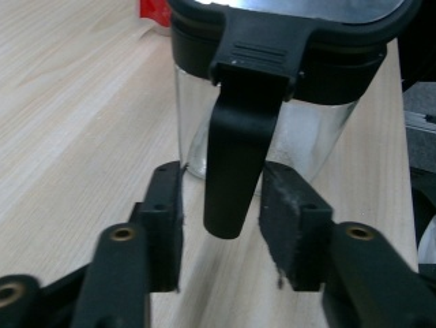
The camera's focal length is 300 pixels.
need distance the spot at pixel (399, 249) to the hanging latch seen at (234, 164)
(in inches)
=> Best guess: 4.3 inches.
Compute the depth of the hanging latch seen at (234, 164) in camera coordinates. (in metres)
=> Depth: 0.080 metres.
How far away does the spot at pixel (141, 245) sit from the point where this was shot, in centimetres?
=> The camera is 6.5 centimetres from the spot at pixel (141, 245).
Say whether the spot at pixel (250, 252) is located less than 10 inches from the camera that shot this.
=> Yes.
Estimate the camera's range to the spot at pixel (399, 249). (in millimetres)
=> Maybe 143 millimetres.
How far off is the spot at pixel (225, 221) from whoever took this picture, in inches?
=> 3.8 inches or so.
